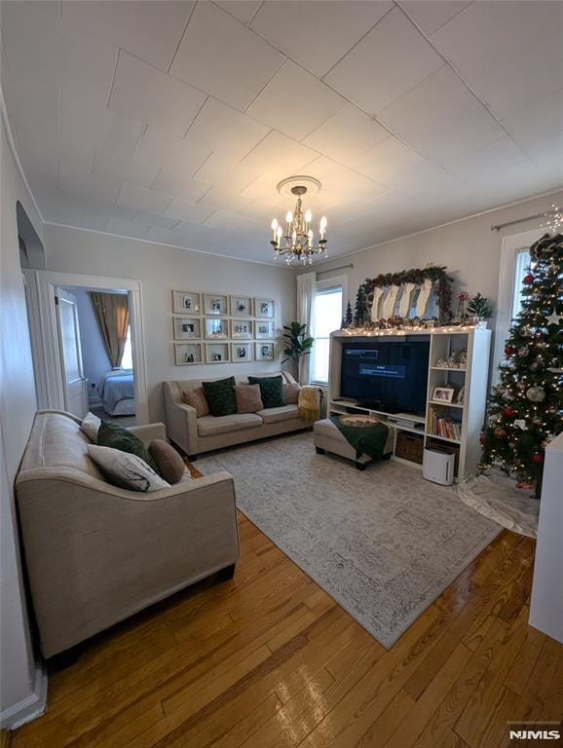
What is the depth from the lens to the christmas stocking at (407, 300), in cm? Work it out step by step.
Edge pixels: (410, 283), (402, 317)
True size across the line of sight ~ 41.5 cm
Apparent size = sqrt((410 - 402)**2 + (317 - 283)**2) = 35 px
Focal length ~ 300 px
Depth = focal length * true size / apparent size = 300 * 41.5 / 35 = 355.7 cm
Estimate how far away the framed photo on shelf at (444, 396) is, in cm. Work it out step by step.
Edge pixels: (432, 395), (453, 395)
True size across the line of sight ~ 21.5 cm
Apparent size = 453 - 432 = 21 px
Depth = focal length * true size / apparent size = 300 * 21.5 / 21 = 307.1 cm
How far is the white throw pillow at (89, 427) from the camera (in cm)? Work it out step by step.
Edge pixels: (94, 414), (89, 441)
True size across the line of sight ~ 18.8 cm
Apparent size = sqrt((94 - 89)**2 + (441 - 414)**2) = 27 px
Depth = focal length * true size / apparent size = 300 * 18.8 / 27 = 208.9 cm
